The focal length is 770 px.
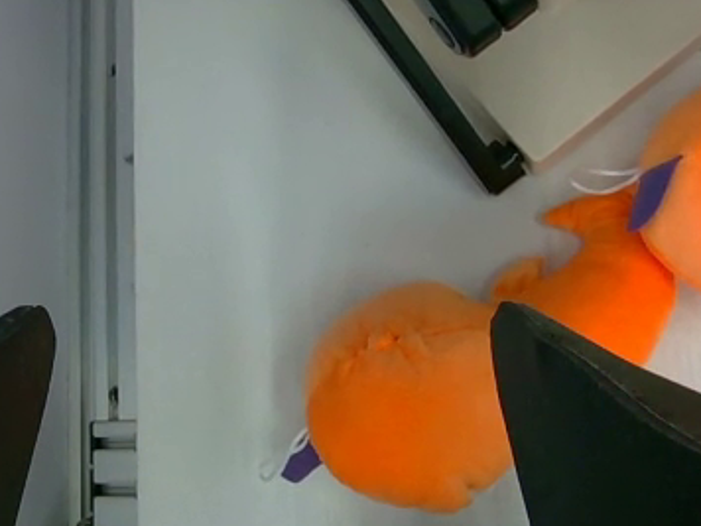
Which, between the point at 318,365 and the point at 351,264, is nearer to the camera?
the point at 318,365

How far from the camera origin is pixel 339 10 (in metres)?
0.493

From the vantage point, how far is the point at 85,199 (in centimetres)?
54.9

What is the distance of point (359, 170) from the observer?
475 millimetres

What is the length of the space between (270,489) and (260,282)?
0.124m

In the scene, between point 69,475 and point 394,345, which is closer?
point 394,345

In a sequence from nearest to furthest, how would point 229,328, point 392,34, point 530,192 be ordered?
point 392,34, point 530,192, point 229,328

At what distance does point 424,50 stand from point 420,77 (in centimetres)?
6.7

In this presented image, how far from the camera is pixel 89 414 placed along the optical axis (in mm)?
517

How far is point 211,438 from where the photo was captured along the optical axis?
0.473 metres

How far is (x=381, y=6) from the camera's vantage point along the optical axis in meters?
0.376

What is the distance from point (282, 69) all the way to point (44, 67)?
0.635 ft

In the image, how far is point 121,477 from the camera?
496mm

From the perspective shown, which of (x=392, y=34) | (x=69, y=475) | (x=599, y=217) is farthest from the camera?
(x=69, y=475)

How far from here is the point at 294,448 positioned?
40.8 cm

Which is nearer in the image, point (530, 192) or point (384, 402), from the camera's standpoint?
point (384, 402)

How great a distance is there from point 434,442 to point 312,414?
0.065 m

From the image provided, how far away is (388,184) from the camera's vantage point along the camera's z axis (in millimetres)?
470

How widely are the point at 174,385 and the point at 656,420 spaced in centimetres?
42.1

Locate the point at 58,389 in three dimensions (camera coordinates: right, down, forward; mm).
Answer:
(-203, 88, 519)

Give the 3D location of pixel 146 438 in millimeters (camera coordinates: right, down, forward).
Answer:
(-130, 111, 482)

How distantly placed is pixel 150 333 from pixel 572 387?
413mm

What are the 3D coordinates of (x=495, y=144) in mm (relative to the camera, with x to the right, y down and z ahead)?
(80, -66, 439)
